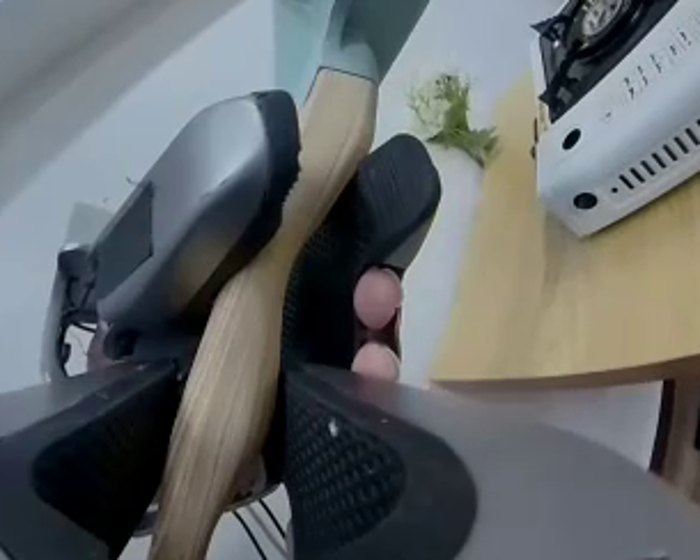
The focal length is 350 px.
> Assess if point (21,173) is at a larger distance from the camera than point (425,274). (Y/N)
N.
> What depth does the camera see point (473,278) at?
52.5 centimeters.
> So how far away from us is point (492,347) in this picture?
41.8 centimeters.
> What distance separates point (145,109) from point (492,347)?
55.2 centimeters.
